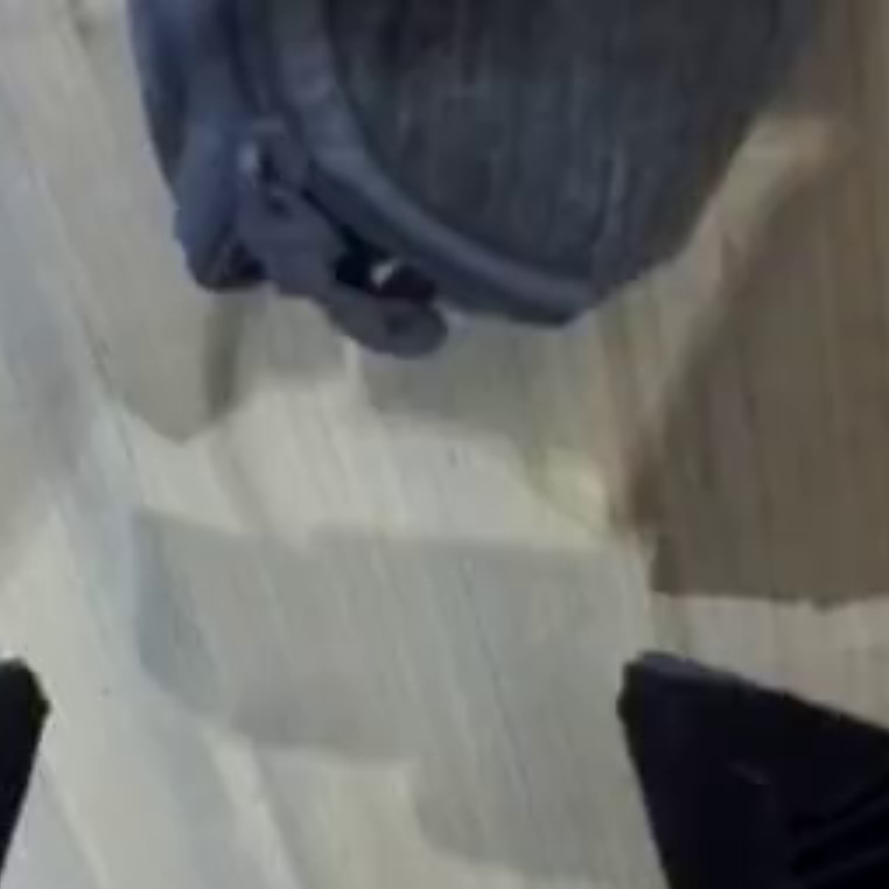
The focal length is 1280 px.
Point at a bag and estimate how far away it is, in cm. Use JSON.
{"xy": [435, 155], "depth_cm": 13.5}
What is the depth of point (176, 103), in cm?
17.5
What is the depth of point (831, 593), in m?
0.212
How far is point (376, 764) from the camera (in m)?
0.264
